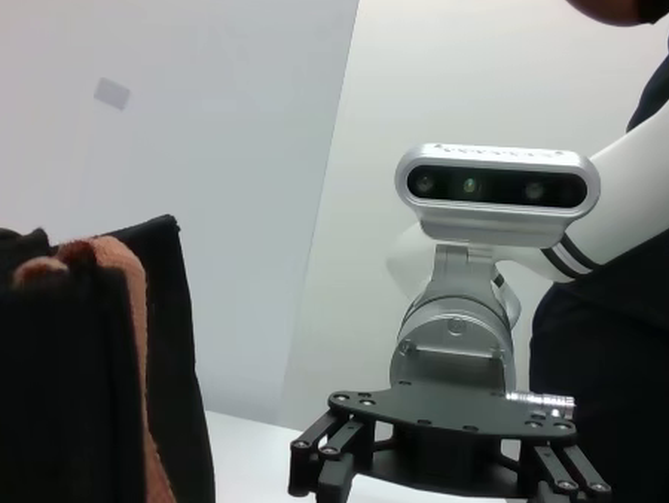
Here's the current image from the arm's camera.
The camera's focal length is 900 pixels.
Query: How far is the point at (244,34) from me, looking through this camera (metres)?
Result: 0.815 metres
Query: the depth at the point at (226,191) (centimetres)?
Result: 82.9 centimetres
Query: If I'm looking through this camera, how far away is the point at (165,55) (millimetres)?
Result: 817 millimetres
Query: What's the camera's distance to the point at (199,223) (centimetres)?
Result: 83.1 centimetres
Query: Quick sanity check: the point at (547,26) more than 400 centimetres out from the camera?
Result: no
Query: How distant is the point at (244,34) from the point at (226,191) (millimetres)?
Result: 140 millimetres
